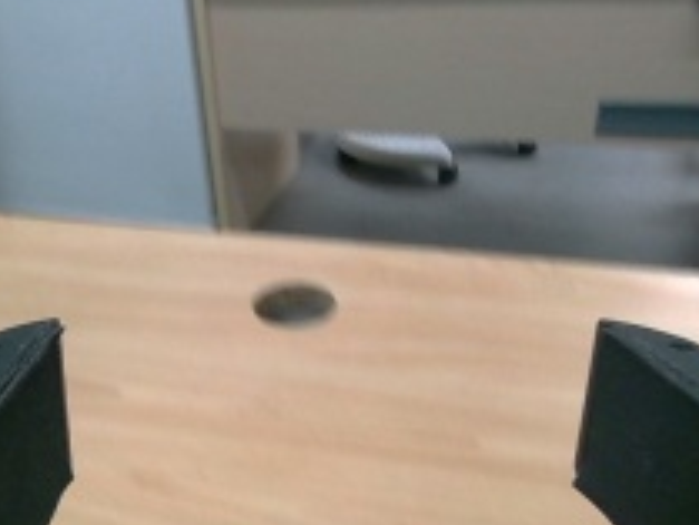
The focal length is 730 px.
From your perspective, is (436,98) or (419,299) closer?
(419,299)

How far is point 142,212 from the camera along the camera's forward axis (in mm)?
1761

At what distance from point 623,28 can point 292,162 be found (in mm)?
1022

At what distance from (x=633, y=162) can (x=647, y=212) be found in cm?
31.6

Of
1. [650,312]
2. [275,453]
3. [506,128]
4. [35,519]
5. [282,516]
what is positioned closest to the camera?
[35,519]

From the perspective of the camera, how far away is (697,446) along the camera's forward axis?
0.079 m

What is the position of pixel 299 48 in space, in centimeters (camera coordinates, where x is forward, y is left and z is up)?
(149.2, 10.6, 42.9)

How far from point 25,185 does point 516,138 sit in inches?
47.49

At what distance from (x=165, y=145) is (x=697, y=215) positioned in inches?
50.61

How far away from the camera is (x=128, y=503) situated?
0.291m

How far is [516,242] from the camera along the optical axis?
5.822 feet

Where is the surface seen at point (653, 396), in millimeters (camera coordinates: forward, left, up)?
(87, -34, -15)

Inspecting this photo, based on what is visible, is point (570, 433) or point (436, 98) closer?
point (570, 433)

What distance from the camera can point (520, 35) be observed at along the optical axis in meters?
1.379

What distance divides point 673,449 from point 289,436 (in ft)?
0.855

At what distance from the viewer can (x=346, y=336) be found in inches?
15.86

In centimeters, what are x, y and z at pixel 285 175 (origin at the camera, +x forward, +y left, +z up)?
(209.5, 18.8, 24.6)

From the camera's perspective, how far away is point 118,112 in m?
1.638

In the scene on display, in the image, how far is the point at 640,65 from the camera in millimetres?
1357

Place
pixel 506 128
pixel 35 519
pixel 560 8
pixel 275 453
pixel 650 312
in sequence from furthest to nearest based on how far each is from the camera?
pixel 506 128 → pixel 560 8 → pixel 650 312 → pixel 275 453 → pixel 35 519

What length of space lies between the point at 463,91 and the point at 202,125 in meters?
0.560

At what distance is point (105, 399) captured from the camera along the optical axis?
35.2 cm
